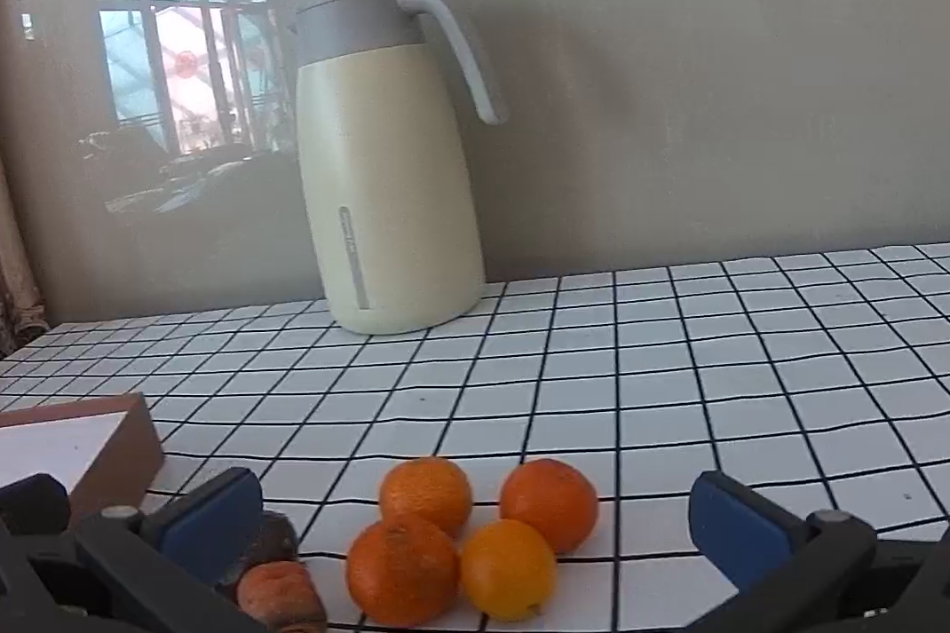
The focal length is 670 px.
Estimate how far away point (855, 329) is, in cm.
38.3
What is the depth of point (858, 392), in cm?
31.6
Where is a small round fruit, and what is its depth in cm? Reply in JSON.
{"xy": [505, 563], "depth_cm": 21.5}
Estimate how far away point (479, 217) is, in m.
0.599
